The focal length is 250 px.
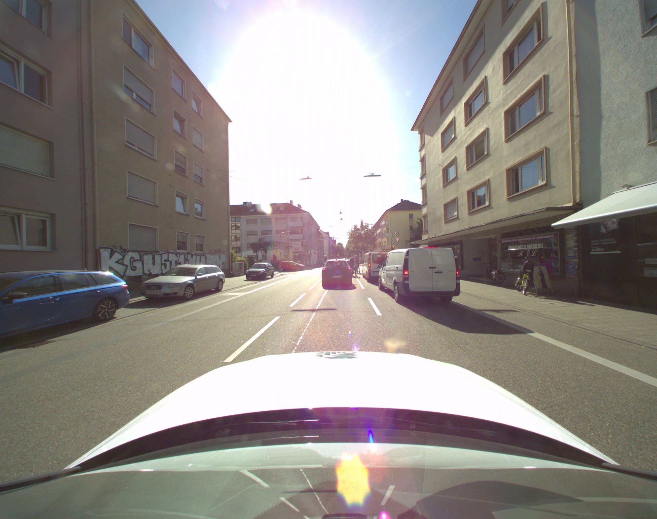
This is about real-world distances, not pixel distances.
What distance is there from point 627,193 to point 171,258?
20711 mm

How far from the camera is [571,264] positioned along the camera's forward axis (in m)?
8.58

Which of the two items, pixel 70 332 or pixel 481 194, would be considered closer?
pixel 70 332

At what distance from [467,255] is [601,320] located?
10.7 metres

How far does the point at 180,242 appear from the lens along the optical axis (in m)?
18.4

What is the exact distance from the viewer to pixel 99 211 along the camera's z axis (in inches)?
449

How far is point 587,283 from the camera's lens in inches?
311

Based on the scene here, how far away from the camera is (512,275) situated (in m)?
11.7

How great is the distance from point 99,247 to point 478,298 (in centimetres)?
1654

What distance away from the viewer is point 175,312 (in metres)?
8.01

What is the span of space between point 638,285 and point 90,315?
1477 centimetres

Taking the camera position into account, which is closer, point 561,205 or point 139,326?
point 139,326

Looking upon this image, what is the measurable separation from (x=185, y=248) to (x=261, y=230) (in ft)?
133

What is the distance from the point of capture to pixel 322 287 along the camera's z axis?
13.4 m

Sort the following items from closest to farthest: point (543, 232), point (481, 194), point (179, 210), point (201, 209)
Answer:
point (543, 232)
point (481, 194)
point (179, 210)
point (201, 209)

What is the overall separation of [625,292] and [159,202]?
21123 mm

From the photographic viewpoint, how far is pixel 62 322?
5.93 meters

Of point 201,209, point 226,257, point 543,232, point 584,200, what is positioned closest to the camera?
point 584,200

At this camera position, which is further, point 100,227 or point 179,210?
point 179,210

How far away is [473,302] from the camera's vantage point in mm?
8408

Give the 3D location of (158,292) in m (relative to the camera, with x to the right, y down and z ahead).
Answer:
(-6.91, 1.36, 9.75)

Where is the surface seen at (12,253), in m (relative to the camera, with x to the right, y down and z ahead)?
(-10.86, -0.16, 8.32)

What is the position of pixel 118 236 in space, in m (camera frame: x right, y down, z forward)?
(-10.75, -1.07, 12.31)
